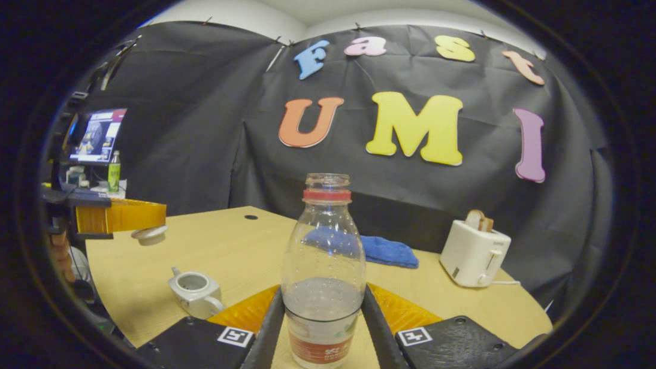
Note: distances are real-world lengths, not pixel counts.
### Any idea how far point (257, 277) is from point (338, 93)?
approx. 87 cm

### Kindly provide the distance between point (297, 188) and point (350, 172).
approx. 24 cm

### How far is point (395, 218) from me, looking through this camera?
approx. 63 cm

